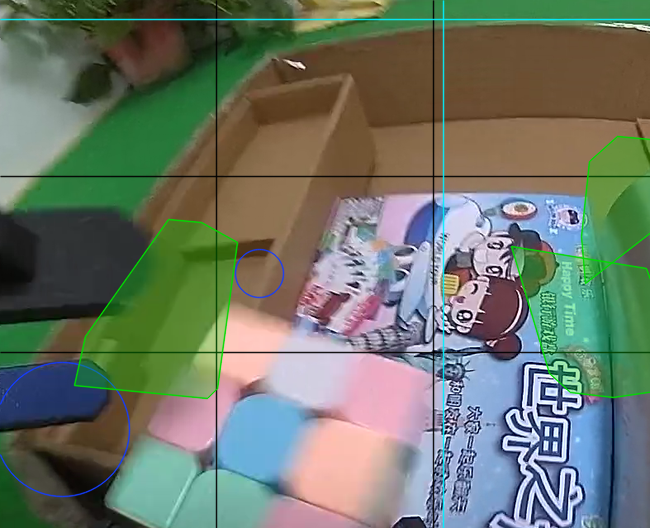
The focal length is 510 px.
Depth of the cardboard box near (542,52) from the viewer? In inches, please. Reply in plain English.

12 inches.

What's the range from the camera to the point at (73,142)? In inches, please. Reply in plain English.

It's about 31 inches away.

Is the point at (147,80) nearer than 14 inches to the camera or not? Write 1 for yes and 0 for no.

0

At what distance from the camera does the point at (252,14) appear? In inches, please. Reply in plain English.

About 30 inches from the camera.

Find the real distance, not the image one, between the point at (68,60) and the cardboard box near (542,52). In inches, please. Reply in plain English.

About 32 inches, straight-line.

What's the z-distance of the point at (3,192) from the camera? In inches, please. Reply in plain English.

27 inches, roughly.

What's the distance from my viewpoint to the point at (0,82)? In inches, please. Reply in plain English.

Around 27 inches.

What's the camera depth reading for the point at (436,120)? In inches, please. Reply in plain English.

I'd say 15 inches.

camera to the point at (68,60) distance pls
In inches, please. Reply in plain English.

Roughly 32 inches.

